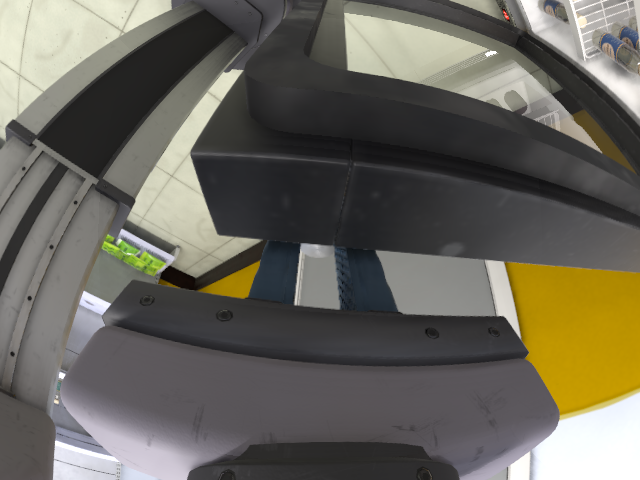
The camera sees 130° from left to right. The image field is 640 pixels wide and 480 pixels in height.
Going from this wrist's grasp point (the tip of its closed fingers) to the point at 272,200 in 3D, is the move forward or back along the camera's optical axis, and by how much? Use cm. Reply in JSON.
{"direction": "back", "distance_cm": 11.3}

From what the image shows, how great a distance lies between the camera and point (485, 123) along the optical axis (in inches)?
2.89

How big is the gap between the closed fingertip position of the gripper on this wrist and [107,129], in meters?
0.32

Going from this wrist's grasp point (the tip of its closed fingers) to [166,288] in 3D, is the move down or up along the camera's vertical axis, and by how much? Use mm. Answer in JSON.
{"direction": "down", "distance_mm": 33}

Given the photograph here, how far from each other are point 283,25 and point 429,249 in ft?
0.43

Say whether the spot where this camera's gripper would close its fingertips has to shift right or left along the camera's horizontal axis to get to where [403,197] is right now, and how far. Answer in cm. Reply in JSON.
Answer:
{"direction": "right", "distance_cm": 2.8}

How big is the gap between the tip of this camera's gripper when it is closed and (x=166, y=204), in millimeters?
1560

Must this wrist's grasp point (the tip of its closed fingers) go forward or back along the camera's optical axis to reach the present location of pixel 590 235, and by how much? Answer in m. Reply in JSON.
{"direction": "back", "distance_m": 0.113}

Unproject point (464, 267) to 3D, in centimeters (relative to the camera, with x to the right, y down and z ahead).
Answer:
(44.0, 8.4, 77.9)

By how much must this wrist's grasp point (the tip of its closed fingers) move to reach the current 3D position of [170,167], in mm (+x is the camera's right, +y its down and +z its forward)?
(-738, -340, 1022)

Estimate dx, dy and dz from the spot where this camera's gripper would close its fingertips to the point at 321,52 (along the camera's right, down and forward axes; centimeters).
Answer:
(0.2, -8.5, -7.6)

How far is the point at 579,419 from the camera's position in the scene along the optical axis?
0.35 meters

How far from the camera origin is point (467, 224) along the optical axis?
0.320 feet

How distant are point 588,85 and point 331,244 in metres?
0.67

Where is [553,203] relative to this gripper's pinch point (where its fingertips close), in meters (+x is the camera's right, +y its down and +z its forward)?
(0.090, 0.004, -0.126)

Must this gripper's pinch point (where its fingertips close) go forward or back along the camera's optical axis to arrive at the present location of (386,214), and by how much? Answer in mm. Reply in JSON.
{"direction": "back", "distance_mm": 111}

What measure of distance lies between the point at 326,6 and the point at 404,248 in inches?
11.09

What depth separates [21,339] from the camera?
14.7cm

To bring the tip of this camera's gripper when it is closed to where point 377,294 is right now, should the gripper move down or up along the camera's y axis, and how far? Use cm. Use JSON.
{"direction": "down", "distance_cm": 4.0}

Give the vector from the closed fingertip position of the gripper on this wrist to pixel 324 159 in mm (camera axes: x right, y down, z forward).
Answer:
(2, -5, -129)
